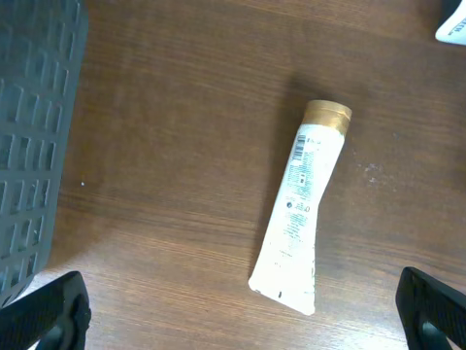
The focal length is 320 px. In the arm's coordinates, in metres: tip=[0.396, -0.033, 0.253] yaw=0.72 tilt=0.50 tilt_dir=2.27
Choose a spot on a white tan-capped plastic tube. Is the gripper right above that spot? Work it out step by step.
White tan-capped plastic tube: at (283, 273)
Where the gripper would land: (240, 215)
Error right in the picture ≈ 0.044 m
Error up in the picture ≈ -0.057 m
Picture right, in the arm's axes = (cos(yaw), sin(yaw)) = (cos(0.72), sin(0.72)) = (0.752, 0.659)
Picture up, in the arm's axes = (-sin(yaw), cos(yaw)) = (-0.659, 0.752)
Move = error right × picture right + error up × picture up = 0.044 × (0.752, 0.659) + (-0.057) × (-0.659, 0.752) = (0.071, -0.014) m
New position = tip + move = (0.396, -0.033) + (0.071, -0.014) = (0.467, -0.047) m
Distance to move = √(0.071² + (-0.014)²) = 0.072 m
Lined up (within 0.02 m)? 0.072 ≥ 0.02, so no
